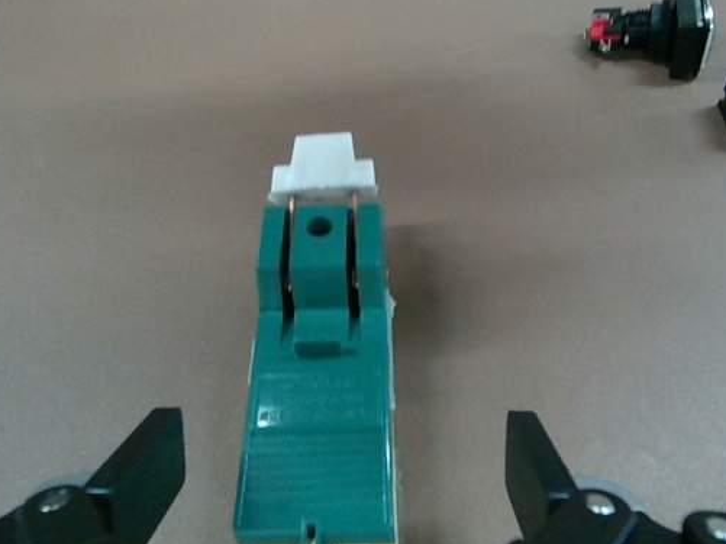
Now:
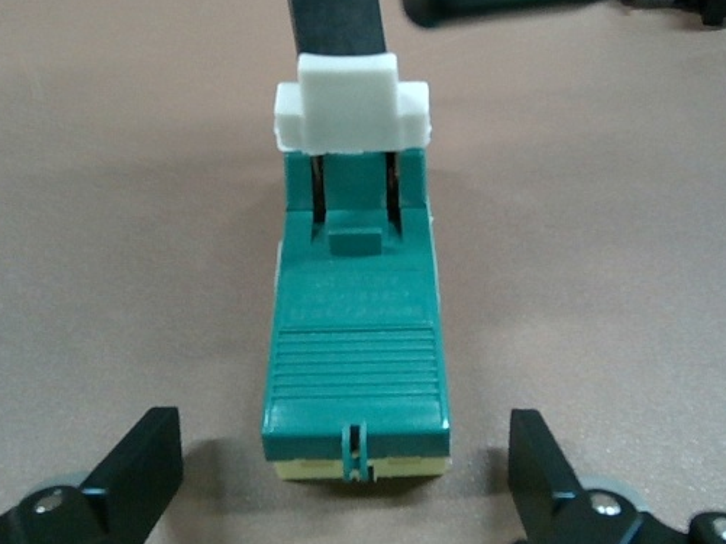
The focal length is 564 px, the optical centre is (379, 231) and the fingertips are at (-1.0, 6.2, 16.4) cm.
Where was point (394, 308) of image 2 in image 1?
[350, 410]
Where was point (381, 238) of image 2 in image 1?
[341, 343]
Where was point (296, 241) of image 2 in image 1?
[267, 340]
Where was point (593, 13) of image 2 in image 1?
[564, 65]
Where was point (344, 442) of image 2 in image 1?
[302, 539]
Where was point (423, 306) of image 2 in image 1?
[376, 407]
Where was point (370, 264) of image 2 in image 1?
[331, 366]
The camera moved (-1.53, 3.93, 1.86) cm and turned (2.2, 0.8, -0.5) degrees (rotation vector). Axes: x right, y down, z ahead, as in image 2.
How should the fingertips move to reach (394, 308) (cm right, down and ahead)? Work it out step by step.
Match in image 1: (350, 410)
Lens distortion: small
With the camera's turn undone = (350, 410) rotated by (-2.2, -0.8, 0.5) degrees = (340, 434)
Parallax in y = 434 - 308 = 126 px
Pixels from centre = 434 - 231 = 203 px
Depth = (focal length * move down - pixels from centre * move ahead) / parallax = (564 * 3.93 - 203 * 1.86) / 126 = (2216.52 - 377.58) / 126 = 1838.94 / 126 = 14.6 cm
Right of the camera = (x - centre x) * depth / focal length = (394 - 379) * 14.6 / 564 = 0.4 cm
Down from the camera = (y - centre y) * depth / focal length = (308 - 231) * 14.6 / 564 = 2.0 cm
Offset = (right, down, depth) - fingertips = (0.4, 2.0, 14.6) - (-1.0, 6.2, 16.4) = (1.4, -4.2, -1.8) cm
Between the fingers? no
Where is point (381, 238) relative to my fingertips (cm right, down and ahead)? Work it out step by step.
Match in image 1: (341, 343)
Lens distortion: small
With the camera's turn undone = (341, 343) rotated by (-2.2, -0.8, 0.5) degrees = (332, 365)
Parallax in y = 365 - 238 = 127 px
Pixels from centre = 365 - 231 = 134 px
Depth = (focal length * move down - pixels from centre * move ahead) / parallax = (564 * 3.93 - 134 * 1.86) / 127 = (2216.52 - 249.24) / 127 = 1967.28 / 127 = 15.5 cm
Right of the camera = (x - centre x) * depth / focal length = (381 - 379) * 15.5 / 564 = 0.1 cm
Down from the camera = (y - centre y) * depth / focal length = (238 - 231) * 15.5 / 564 = 0.2 cm
Offset = (right, down, depth) - fingertips = (0.1, 0.2, 15.5) - (-1.0, 6.2, 16.4) = (1.1, -6.0, -0.9) cm
Between the fingers? no
